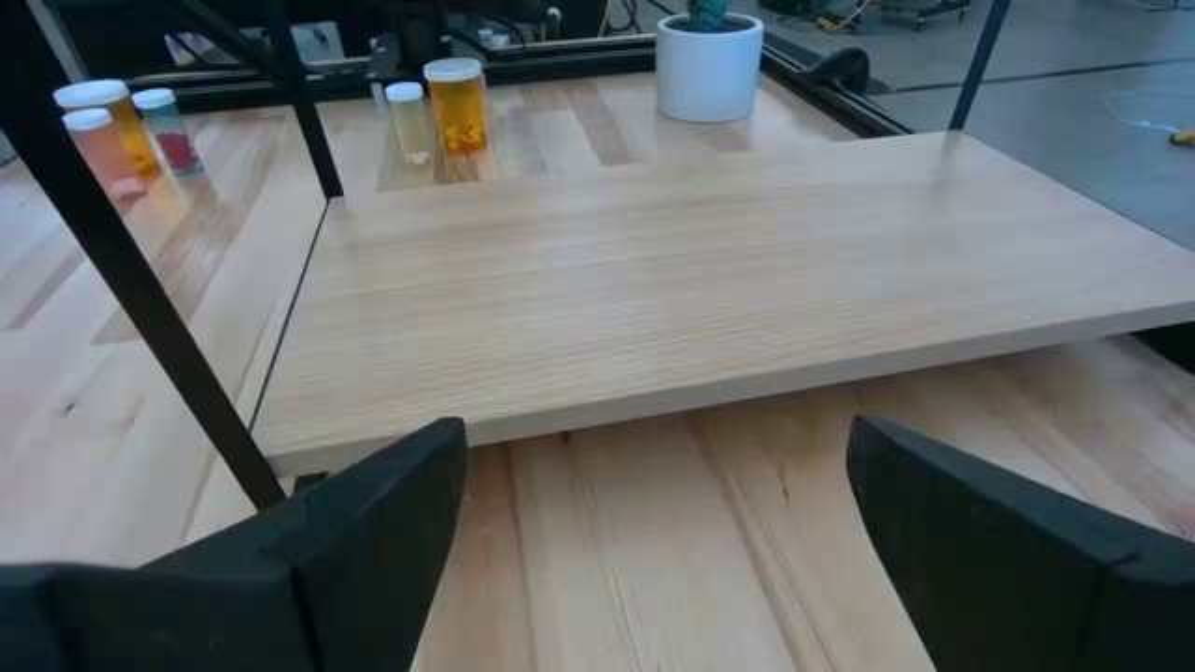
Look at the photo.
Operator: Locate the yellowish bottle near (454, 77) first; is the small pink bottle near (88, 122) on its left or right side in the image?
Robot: left
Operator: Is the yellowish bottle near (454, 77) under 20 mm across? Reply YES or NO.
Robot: NO
